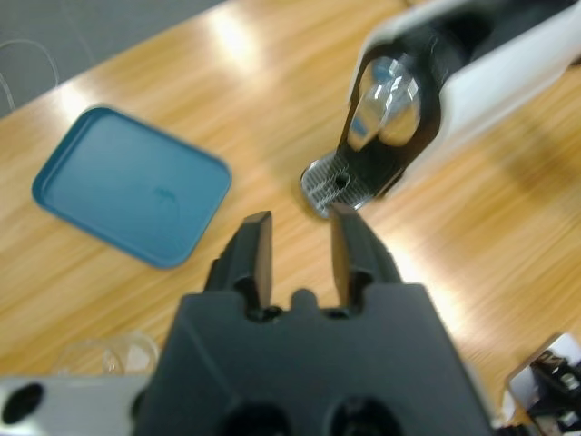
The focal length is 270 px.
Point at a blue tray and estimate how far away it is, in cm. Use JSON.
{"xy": [125, 182], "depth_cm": 36.8}
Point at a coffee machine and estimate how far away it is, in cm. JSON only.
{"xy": [448, 67], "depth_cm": 18.0}
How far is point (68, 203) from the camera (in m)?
0.360
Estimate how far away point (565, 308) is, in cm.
34.9
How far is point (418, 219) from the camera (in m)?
0.369
